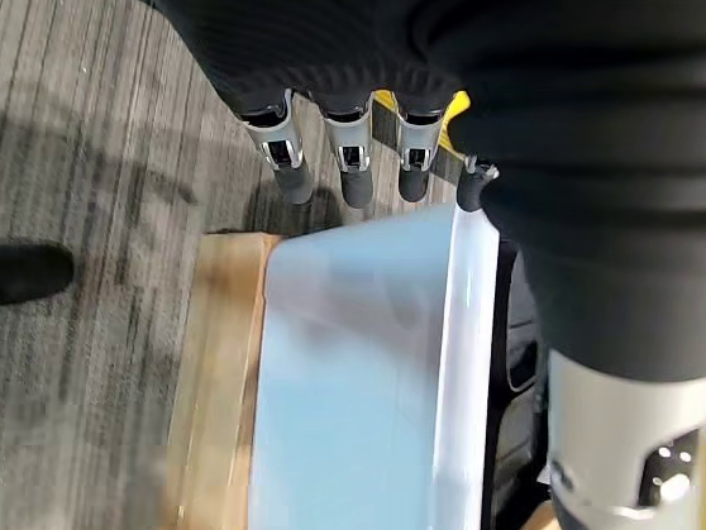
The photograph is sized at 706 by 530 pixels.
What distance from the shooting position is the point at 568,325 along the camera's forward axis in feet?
0.20

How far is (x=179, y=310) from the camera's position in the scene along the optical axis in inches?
21.91

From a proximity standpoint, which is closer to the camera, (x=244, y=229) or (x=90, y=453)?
(x=90, y=453)

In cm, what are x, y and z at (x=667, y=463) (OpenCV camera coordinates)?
(5.0, 3.2, 5.8)

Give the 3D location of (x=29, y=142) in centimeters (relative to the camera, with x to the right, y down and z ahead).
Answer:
(-36.1, -13.7, 47.5)

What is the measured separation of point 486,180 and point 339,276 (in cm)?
21.1

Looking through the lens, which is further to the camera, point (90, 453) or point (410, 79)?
point (90, 453)

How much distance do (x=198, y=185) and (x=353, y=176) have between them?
462 mm

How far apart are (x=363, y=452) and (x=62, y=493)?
1.369 ft

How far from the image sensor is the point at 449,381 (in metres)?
0.22

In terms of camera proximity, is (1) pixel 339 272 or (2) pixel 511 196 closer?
(2) pixel 511 196

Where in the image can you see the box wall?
[358,378]

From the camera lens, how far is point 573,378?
0.06m

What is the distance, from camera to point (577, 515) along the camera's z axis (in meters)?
0.07

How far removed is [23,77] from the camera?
0.47 meters

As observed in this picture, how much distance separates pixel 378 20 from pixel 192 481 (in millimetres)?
543

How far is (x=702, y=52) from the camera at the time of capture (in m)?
0.04

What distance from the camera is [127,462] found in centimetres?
51.1
